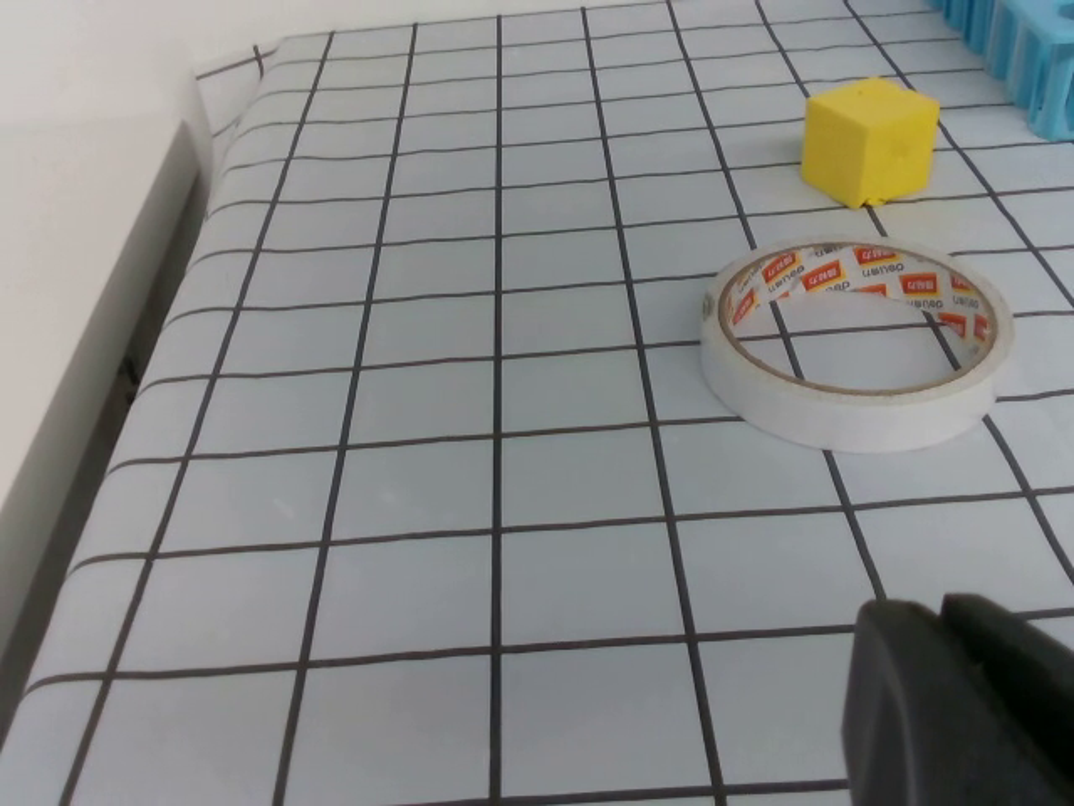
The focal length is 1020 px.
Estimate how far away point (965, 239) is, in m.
0.408
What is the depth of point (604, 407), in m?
0.343
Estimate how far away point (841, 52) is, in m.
0.564
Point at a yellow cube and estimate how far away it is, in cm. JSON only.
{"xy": [870, 130], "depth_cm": 40.6}
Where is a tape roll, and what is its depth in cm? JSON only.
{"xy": [818, 415], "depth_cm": 31.3}
